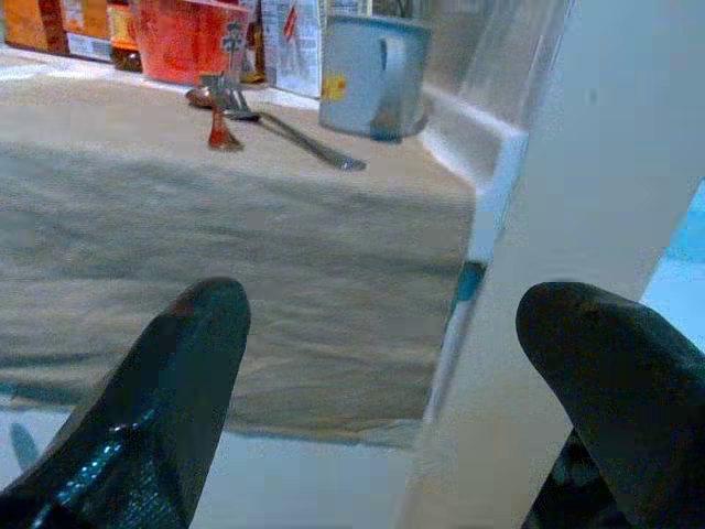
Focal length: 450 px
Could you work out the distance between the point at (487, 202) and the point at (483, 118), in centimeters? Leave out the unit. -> 6.4
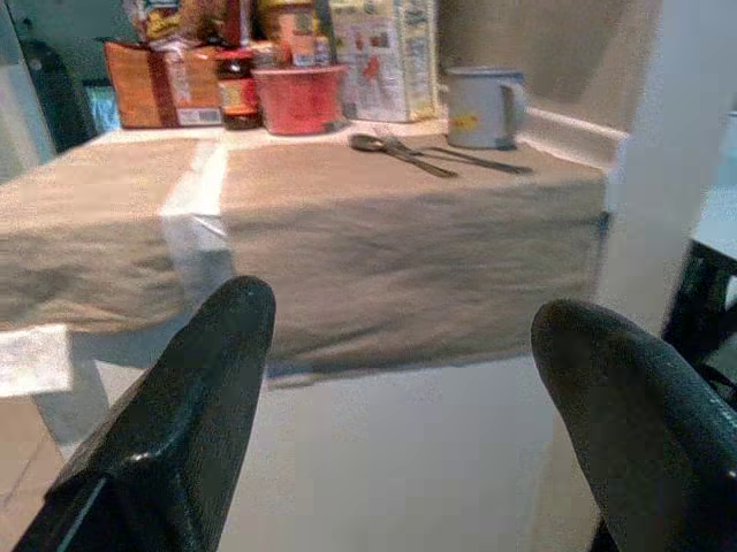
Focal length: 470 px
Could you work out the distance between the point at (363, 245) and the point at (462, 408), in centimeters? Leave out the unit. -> 25.2
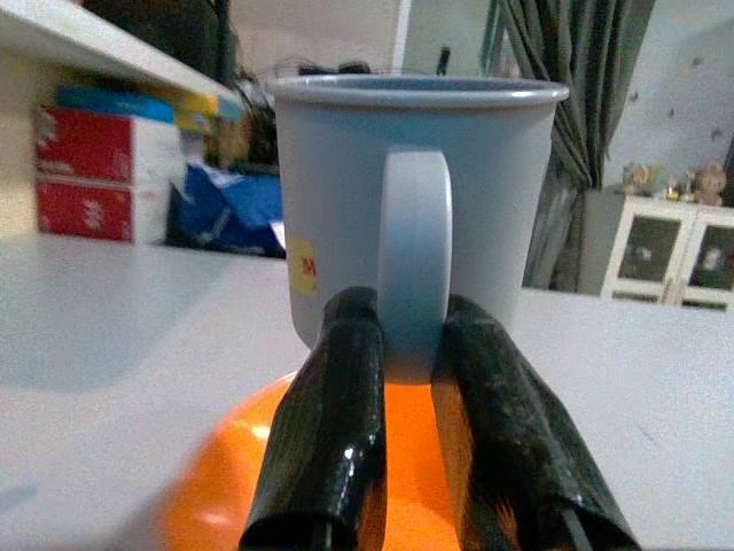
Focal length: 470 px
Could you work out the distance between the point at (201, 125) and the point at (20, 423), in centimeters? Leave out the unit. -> 71.2
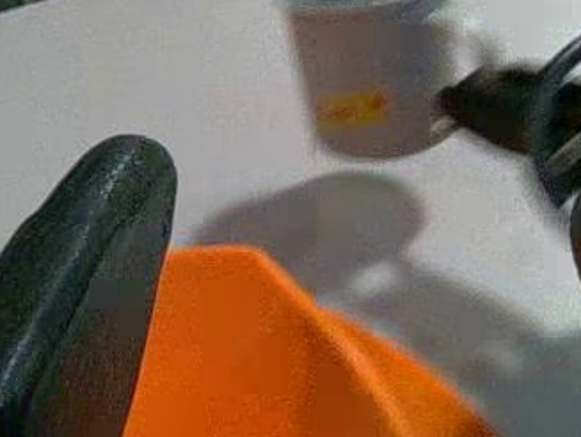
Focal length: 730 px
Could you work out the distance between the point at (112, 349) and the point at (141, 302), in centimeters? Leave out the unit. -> 1.1
